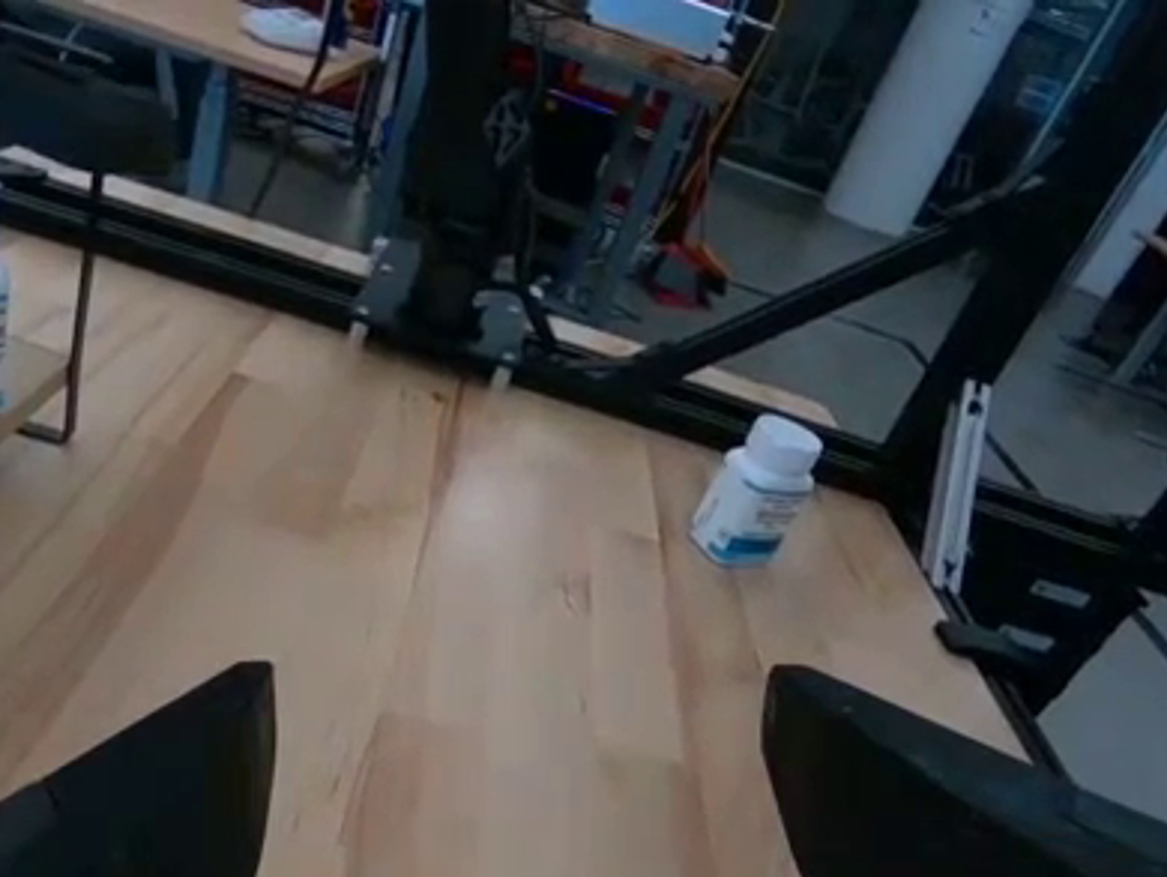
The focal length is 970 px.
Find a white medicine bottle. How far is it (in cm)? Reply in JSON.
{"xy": [764, 483], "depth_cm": 55.2}
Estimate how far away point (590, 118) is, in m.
2.666
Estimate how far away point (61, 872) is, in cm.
6.1
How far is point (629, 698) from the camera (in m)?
0.447
